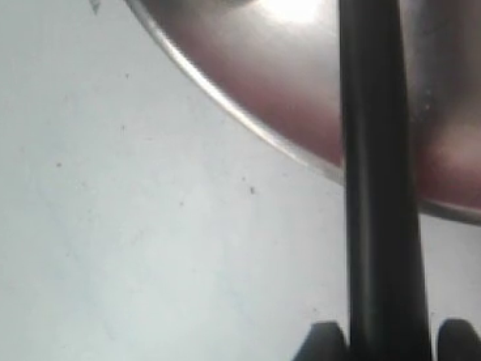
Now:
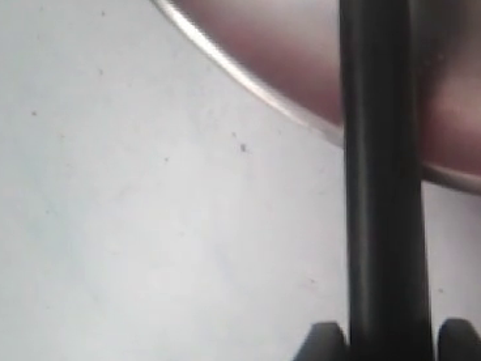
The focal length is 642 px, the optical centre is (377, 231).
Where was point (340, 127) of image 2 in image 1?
[341, 166]
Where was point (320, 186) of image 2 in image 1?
[325, 223]
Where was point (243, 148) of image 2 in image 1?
[252, 190]
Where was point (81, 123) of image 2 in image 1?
[102, 173]
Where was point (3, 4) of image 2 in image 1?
[32, 68]
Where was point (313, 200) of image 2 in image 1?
[317, 236]
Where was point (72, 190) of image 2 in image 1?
[91, 234]
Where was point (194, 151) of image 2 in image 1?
[208, 195]
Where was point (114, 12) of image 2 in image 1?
[137, 73]
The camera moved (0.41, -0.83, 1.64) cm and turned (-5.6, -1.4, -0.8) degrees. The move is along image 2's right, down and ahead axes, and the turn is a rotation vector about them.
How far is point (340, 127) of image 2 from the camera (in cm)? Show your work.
Match in image 1: (341, 166)
Lens distortion: small
Without the rotation = (341, 166) rotated by (5.6, 1.4, 0.8) degrees = (358, 101)
Disparity in y = 101 − 127 = -26 px
Pixels from centre = 101 − 231 = -130 px
Depth = (focal length × move down − pixels from centre × move ahead) / disparity = (642 × (-0.83) − (-130) × 1.64) / (-26) = (-532.86 − (-213.2)) / (-26) = -319.66 / (-26) = 12.3 cm
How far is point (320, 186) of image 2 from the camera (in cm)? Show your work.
Match in image 1: (325, 223)
Lens distortion: small
Without the rotation = (325, 223) rotated by (5.6, 1.4, 0.8) degrees = (341, 159)
Disparity in y = 159 − 186 = -27 px
Pixels from centre = 159 − 231 = -72 px
Depth = (focal length × move down − pixels from centre × move ahead) / disparity = (642 × (-0.83) − (-72) × 1.64) / (-27) = (-532.86 − (-118.08)) / (-27) = -414.78 / (-27) = 15.4 cm
